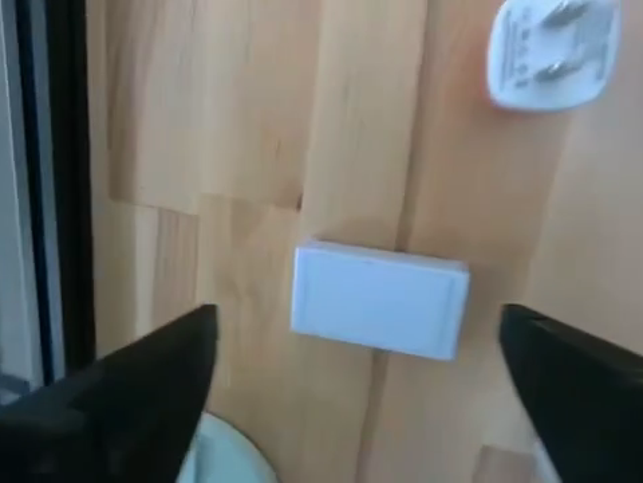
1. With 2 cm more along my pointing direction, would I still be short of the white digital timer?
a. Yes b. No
a.
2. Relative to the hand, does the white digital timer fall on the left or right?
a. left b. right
b.
